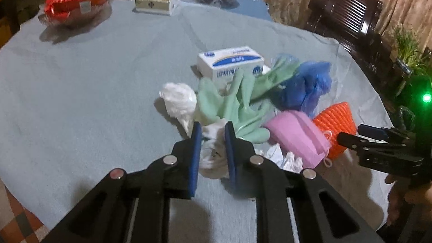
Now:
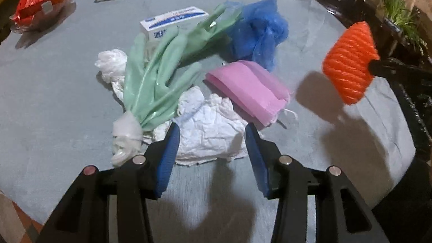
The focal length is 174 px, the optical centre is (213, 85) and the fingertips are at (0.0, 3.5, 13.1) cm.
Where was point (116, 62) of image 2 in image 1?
[193, 102]
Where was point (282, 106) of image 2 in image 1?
[323, 157]
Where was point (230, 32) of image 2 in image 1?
[286, 83]
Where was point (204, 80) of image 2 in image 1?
[263, 127]
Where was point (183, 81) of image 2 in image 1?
[251, 128]
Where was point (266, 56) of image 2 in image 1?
[311, 108]
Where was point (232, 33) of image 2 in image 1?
[288, 84]
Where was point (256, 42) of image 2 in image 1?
[306, 96]
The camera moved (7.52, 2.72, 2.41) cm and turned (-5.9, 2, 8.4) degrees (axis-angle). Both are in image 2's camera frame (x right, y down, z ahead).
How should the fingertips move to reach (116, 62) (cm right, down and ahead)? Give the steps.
In image 1: (193, 102)
Lens distortion: too large to triangulate
Depth ≈ 17.6 cm
Right of the camera ≈ -11.0 cm
Down from the camera ≈ -2.7 cm
Offset = (right, down, depth) - fingertips = (-11.0, -2.7, 17.6) - (0.0, 3.5, 13.1) = (-11.0, -6.2, 4.5) cm
Would the fingertips close on that exact spot? no
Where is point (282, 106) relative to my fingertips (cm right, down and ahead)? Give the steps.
In image 1: (323, 157)
Lens distortion: too large to triangulate
Depth ≈ 15.9 cm
Right of the camera ≈ 6.8 cm
Down from the camera ≈ 2.0 cm
Offset = (right, down, depth) - fingertips = (6.8, 2.0, 15.9) - (0.0, 3.5, 13.1) = (6.8, -1.5, 2.8) cm
Would the fingertips close on that exact spot? no
